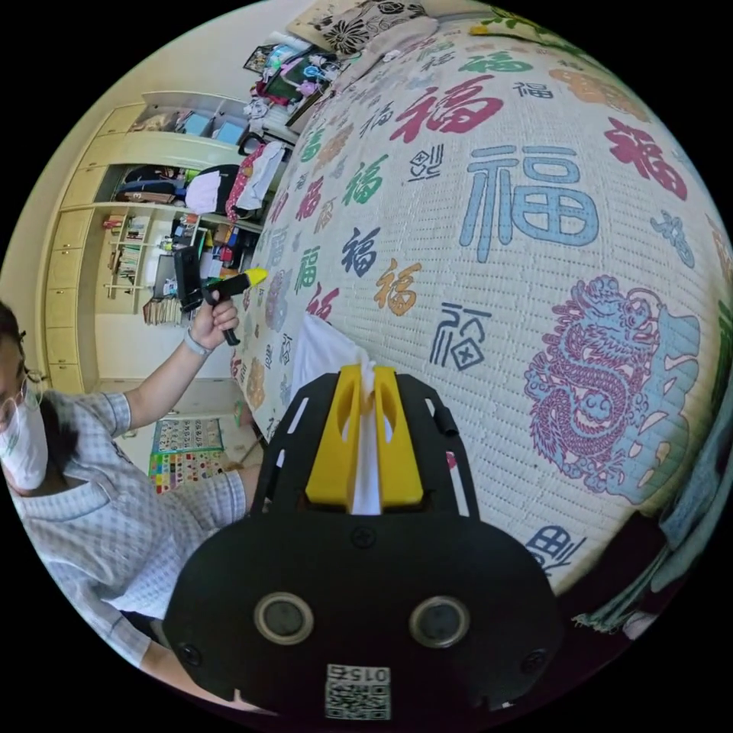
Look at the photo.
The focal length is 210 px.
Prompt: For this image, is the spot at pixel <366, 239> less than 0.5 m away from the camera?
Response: Yes

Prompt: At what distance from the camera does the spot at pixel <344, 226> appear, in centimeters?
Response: Roughly 30.8 cm

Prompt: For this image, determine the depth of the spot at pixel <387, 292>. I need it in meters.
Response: Roughly 0.244 m

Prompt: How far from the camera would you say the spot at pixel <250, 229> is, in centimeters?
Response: Roughly 185.9 cm

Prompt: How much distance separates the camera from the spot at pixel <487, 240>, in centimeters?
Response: Roughly 15.6 cm

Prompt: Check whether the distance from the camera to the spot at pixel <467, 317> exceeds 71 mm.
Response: Yes

